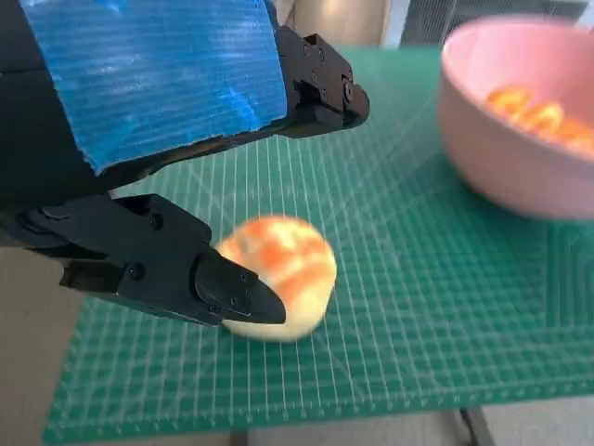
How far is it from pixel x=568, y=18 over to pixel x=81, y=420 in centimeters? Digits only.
150.2
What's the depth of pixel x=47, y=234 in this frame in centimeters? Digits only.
6.6
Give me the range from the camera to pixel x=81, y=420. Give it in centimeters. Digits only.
18.2
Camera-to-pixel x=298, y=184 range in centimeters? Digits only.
30.0
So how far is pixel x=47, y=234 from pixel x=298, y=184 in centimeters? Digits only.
24.1
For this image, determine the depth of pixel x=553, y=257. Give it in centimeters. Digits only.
26.5
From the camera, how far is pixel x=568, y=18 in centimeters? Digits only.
110.0
